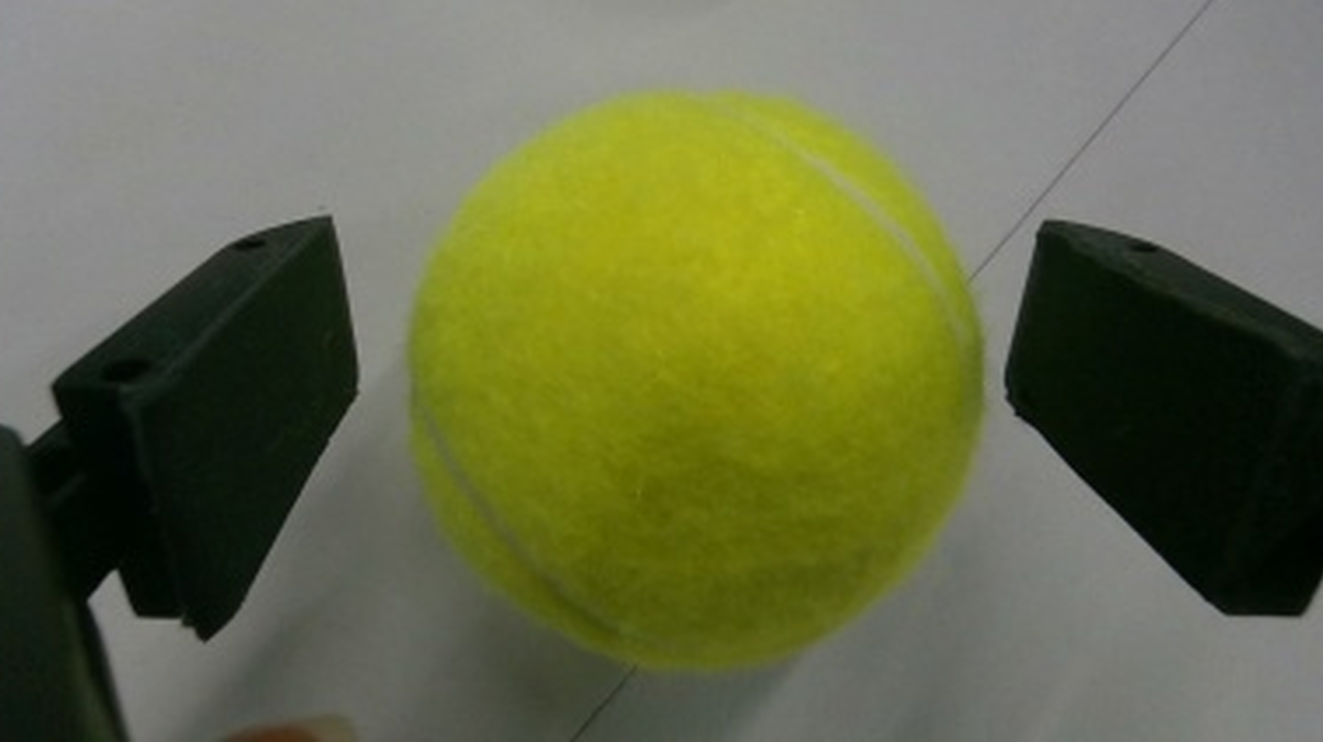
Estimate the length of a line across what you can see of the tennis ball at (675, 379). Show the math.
Physical size ≈ 6.0 cm
Edges: (414, 379), (978, 379)
Size in the image = 978 - 414 = 564 px
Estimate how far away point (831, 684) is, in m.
0.114
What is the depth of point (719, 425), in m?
0.071
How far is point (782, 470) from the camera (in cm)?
7.2
